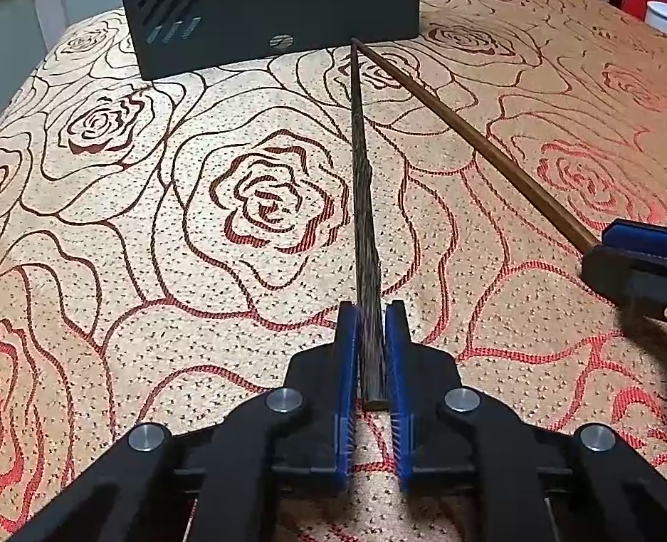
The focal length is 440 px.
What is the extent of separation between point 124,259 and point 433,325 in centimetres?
11.7

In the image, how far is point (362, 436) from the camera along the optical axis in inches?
4.47

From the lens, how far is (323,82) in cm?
24.4

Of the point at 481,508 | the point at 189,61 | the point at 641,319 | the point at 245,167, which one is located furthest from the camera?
the point at 189,61

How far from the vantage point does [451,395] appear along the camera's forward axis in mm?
83

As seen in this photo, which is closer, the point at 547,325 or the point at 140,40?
the point at 547,325

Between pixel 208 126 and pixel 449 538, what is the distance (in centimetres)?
21.4

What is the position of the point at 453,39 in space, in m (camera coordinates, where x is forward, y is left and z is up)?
(0.287, -0.089, 0.172)

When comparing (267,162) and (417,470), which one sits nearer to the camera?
(417,470)

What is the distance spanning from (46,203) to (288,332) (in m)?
0.149

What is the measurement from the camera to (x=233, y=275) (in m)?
0.152

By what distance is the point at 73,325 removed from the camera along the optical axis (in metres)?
0.140

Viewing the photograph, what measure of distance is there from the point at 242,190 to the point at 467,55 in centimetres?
19.2

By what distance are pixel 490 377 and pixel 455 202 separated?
77 mm

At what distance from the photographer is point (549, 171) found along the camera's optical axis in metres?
0.180

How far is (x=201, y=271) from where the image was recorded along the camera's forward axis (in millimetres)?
154

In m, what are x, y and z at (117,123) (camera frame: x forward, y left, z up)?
(0.232, 0.132, 0.084)

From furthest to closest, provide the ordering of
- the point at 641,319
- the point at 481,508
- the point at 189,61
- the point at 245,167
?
the point at 189,61
the point at 245,167
the point at 641,319
the point at 481,508

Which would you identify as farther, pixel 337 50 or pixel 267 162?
pixel 337 50

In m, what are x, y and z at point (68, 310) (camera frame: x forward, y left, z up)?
(0.144, 0.099, -0.018)

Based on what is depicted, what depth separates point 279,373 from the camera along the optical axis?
127 mm

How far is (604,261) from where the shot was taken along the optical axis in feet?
0.421

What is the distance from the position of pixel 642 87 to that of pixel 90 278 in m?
0.356
